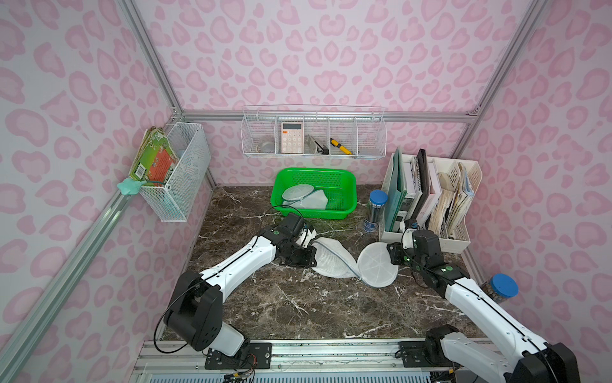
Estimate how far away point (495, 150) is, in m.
0.910
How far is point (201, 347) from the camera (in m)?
0.443
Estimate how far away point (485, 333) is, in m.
0.485
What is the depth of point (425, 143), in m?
1.097
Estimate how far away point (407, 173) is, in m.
0.927
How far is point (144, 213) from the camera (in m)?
0.799
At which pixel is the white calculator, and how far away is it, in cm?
(292, 142), 96.4 cm
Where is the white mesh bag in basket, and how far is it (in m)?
(300, 196), 1.082 m
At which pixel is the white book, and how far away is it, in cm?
(433, 177), 89.0 cm
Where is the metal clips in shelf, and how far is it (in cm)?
(316, 147), 90.9 cm
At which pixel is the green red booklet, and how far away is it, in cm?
(155, 160), 74.7 cm
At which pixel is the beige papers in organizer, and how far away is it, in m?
(454, 190), 0.930 m
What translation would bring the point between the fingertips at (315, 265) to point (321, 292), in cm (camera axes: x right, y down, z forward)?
2.0, 11.3, 5.2
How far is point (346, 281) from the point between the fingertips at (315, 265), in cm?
16.2
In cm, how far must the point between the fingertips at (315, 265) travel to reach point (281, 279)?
17.4
